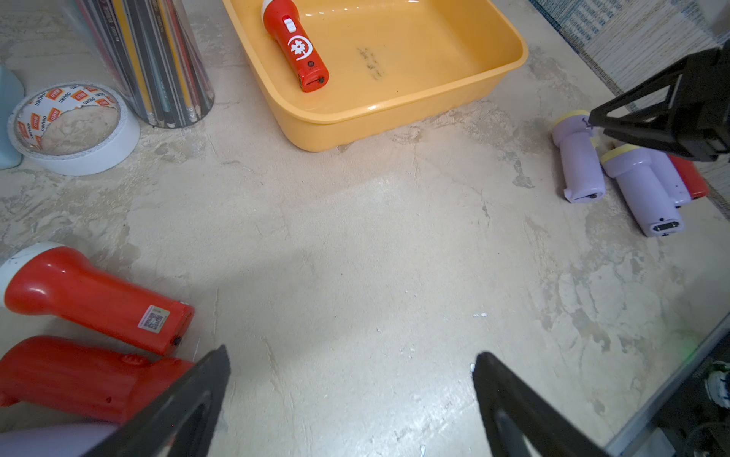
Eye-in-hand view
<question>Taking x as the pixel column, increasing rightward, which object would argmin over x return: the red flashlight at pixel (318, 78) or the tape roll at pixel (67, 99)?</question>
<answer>The tape roll</answer>
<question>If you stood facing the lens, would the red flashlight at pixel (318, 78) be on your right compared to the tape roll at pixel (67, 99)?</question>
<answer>No</answer>
